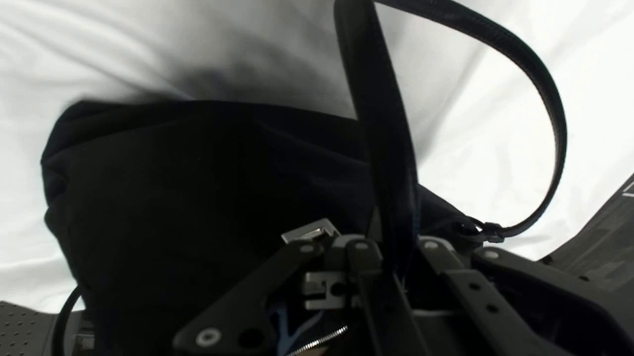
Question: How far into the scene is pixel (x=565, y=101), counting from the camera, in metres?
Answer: Looks like 0.371 metres.

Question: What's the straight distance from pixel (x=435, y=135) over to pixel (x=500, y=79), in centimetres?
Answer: Straight line: 7.6 centimetres.

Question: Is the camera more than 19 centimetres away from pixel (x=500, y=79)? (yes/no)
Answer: Yes.

